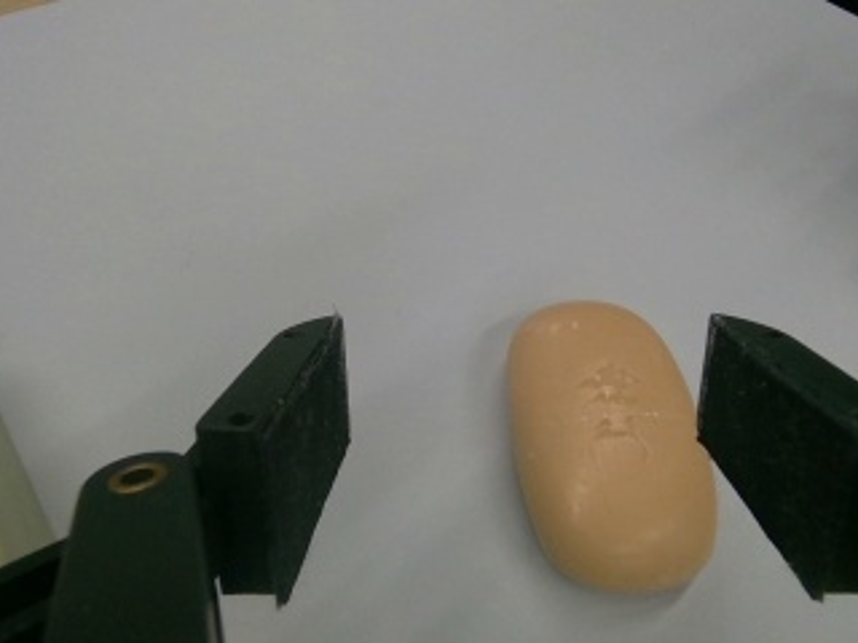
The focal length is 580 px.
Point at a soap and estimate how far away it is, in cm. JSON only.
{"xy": [612, 443], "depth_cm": 16.3}
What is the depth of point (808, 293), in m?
0.235
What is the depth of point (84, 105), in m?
0.259
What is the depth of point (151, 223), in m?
0.225
